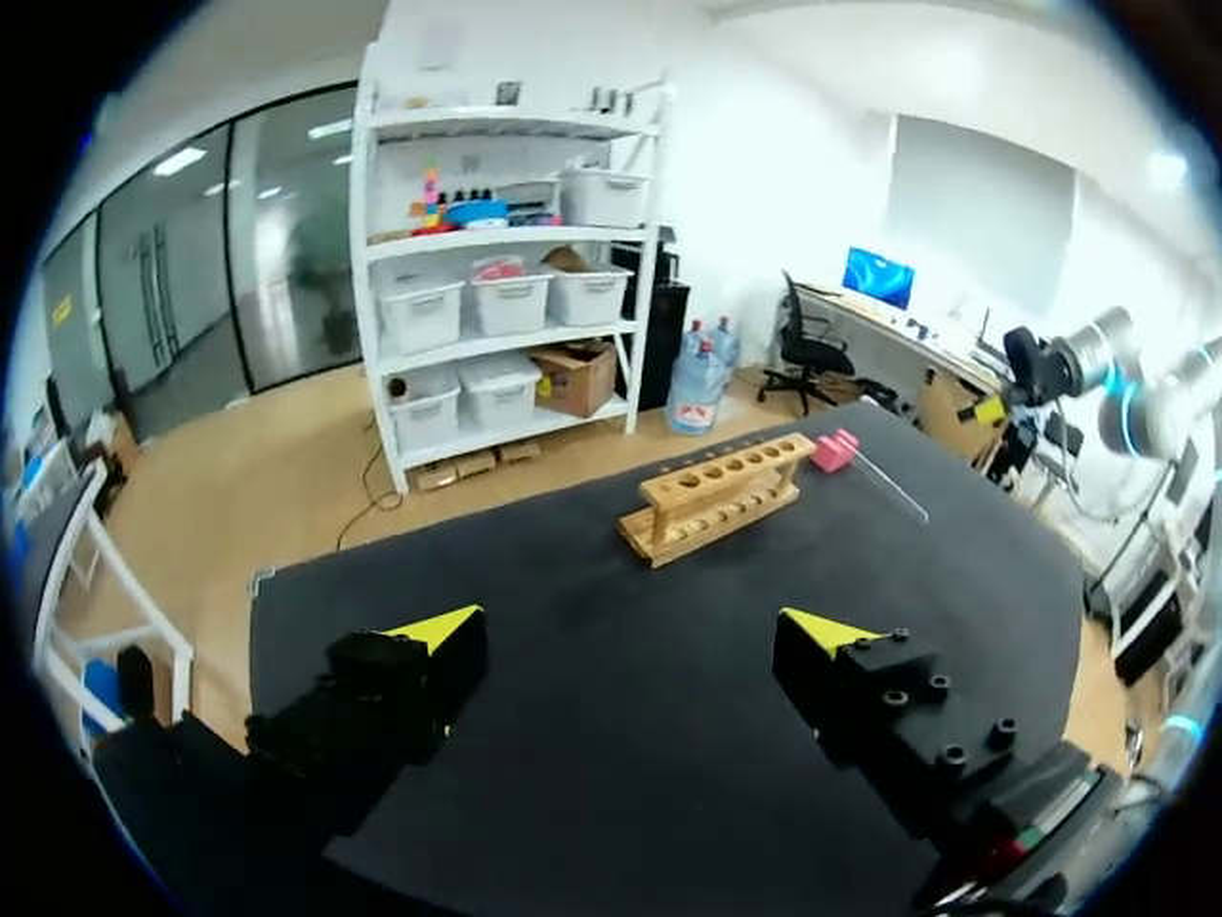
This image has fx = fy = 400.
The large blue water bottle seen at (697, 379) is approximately 25cm in width.
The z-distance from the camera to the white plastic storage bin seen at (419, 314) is 118cm.
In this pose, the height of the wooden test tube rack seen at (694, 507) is 8cm.
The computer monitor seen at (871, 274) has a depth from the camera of 230cm.
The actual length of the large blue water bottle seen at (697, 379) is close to 51cm.
